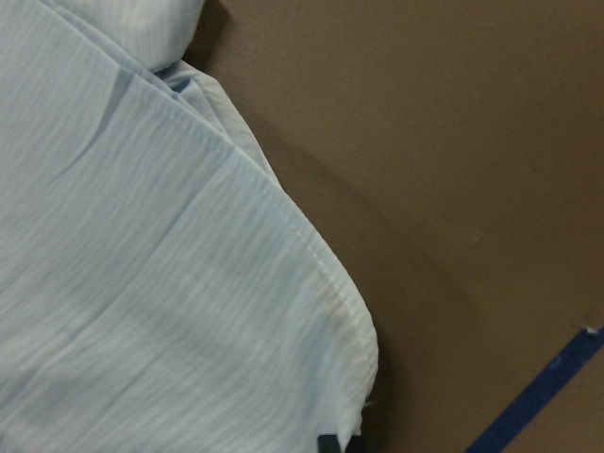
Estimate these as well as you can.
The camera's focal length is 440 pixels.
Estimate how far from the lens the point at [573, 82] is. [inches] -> Somewhere near 7.4 inches.
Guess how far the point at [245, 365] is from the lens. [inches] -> I'd say 7.1 inches.
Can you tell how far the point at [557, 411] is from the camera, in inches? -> Maybe 6.9 inches.
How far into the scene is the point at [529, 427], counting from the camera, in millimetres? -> Its depth is about 176 millimetres.
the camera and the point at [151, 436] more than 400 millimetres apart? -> No.
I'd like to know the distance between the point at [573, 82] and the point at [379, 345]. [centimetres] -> Around 14.1 centimetres.
